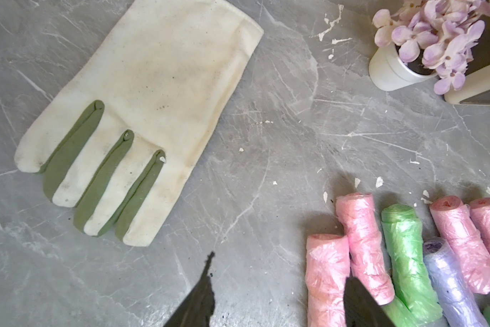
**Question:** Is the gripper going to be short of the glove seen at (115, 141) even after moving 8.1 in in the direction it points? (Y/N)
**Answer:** N.

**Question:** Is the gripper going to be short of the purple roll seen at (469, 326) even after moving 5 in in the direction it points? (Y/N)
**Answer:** N.

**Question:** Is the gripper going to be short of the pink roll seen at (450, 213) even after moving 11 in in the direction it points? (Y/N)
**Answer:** N.

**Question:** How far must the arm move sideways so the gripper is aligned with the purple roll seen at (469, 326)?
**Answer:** Roughly 8.1 in to the right for the purple roll seen at (469, 326).

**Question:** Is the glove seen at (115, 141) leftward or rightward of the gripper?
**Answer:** For the glove seen at (115, 141), it's left.

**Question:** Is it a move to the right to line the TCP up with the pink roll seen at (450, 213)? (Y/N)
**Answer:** Y.

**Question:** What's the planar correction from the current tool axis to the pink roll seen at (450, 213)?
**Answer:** The alignment correction needed for the pink roll seen at (450, 213) in the tool frame is 7.7 in to the right and 3.4 in down.

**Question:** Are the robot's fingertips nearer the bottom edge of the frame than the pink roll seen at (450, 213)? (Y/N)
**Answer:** Y.

